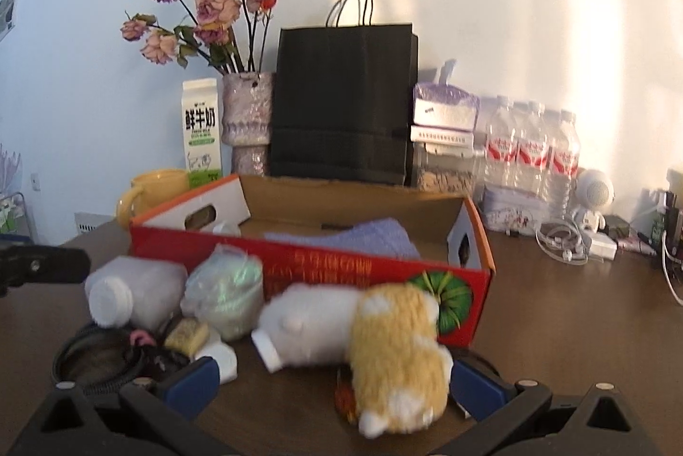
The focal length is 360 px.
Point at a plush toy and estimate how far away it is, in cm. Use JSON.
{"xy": [400, 366], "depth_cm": 18.2}
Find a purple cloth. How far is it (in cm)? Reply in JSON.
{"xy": [384, 239], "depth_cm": 33.8}
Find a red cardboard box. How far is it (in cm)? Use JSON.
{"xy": [455, 269], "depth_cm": 24.0}
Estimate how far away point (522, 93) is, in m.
0.540
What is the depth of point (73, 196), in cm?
107.6
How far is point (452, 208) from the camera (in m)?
0.438
